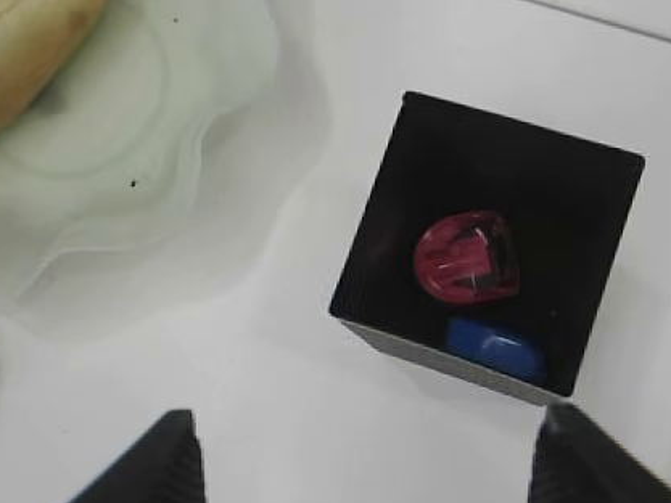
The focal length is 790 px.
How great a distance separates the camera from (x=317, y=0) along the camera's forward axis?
37.2 centimetres

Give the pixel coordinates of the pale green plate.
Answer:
[198, 102]

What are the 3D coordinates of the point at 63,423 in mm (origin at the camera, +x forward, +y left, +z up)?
(354, 119, -76)

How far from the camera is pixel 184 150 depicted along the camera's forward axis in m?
0.32

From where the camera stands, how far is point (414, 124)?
0.24 metres

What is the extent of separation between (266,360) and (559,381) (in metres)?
0.16

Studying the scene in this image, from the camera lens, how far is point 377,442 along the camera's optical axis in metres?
0.33

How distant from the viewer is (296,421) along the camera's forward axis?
1.097ft

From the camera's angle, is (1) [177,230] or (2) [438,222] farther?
(1) [177,230]

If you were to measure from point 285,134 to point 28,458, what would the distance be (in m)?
0.18

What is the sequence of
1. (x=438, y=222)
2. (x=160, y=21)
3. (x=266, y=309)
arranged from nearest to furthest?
(x=438, y=222) → (x=266, y=309) → (x=160, y=21)

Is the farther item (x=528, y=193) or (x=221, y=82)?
(x=221, y=82)

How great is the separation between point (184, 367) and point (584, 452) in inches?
10.63

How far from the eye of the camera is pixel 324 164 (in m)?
0.36

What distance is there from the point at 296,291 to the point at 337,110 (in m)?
0.09

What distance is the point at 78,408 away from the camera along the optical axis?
0.35 metres

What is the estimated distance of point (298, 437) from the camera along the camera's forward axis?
33.3 cm

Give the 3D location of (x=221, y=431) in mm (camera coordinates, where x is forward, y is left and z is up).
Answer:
(340, 49, -77)

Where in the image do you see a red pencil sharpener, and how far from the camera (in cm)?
[464, 256], 29.4 cm
